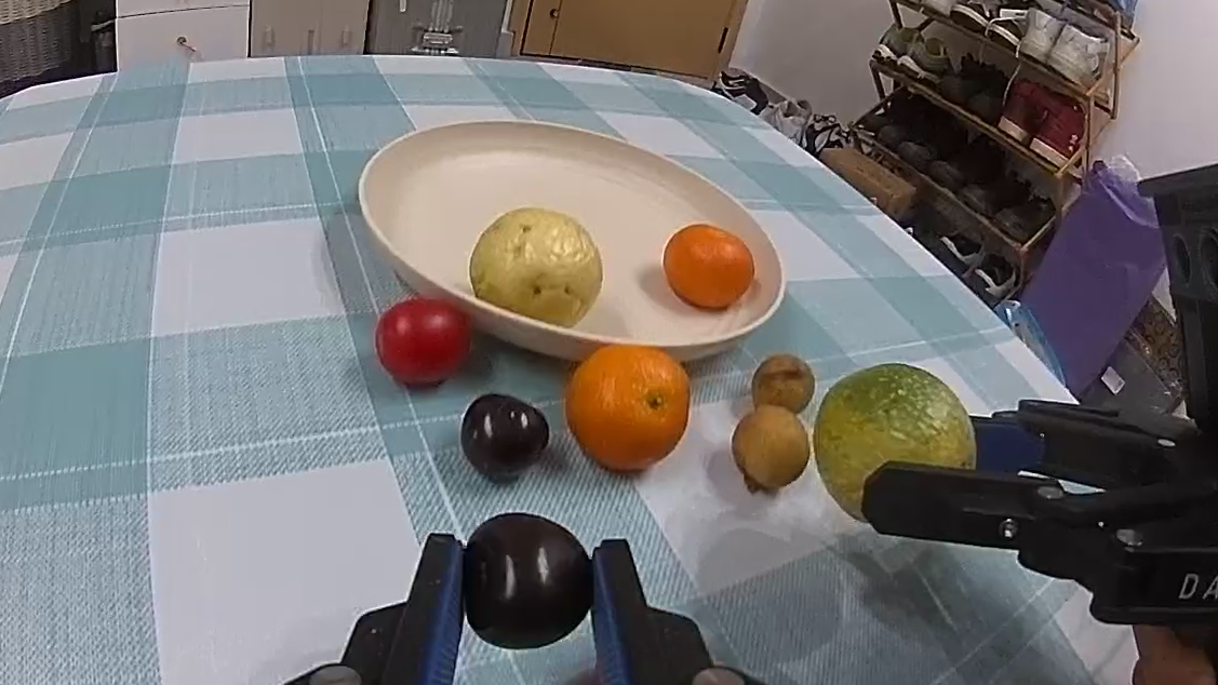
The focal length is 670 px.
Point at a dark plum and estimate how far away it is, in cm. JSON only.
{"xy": [525, 598], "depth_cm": 11.0}
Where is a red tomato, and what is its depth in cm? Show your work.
Position in the image: (419, 339)
Edge pixels: (375, 341), (470, 341)
Size in the image = 470 − 375 = 95 px
Real size ≈ 3.2 cm
Distance = focal length × real size ÷ size in the image = 670 × 3.2 ÷ 95 = 22.6 cm
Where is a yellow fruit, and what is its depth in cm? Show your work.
Position in the image: (535, 254)
Edge pixels: (476, 242), (601, 284)
Size in the image = √((601 − 476)² + (284 − 242)²) = 132 px
Real size ≈ 4.6 cm
Distance = focal length × real size ÷ size in the image = 670 × 4.6 ÷ 132 = 23.3 cm
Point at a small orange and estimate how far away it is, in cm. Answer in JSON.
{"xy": [707, 264], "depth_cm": 27.8}
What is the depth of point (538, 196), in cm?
33.8
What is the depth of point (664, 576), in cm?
19.0
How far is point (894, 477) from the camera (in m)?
0.145
